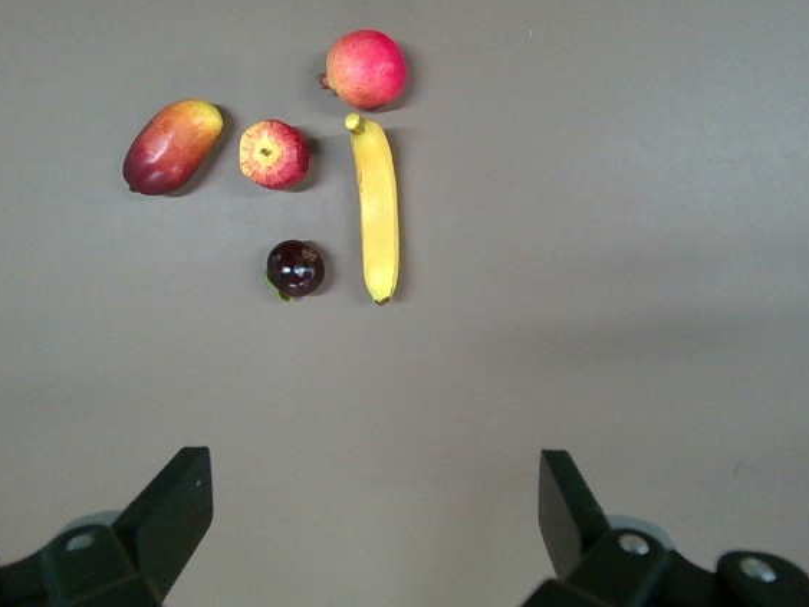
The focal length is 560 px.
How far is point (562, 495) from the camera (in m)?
0.126
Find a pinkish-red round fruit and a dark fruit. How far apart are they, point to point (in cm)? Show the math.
Pinkish-red round fruit: at (365, 64), depth ≈ 52.6 cm
Dark fruit: at (295, 272), depth ≈ 56.9 cm
Offset in the image plane ≈ 21.1 cm
Depth offset = 56.9 - 52.6 = 4.3 cm
Distance = √(offset in the image plane² + depth offset²) = √(21.1² + 4.3²) = 21.5 cm
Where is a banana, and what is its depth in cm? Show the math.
Pixel: (371, 150)
Opposite edges: (366, 119), (388, 299)
Size in pixels = √((388 - 366)² + (299 - 119)²) = 181 px
True size ≈ 18.1 cm
Depth = focal length × true size / size in pixels = 560 × 18.1 / 181 = 56.0 cm
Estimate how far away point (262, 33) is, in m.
0.597
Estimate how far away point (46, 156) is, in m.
0.621
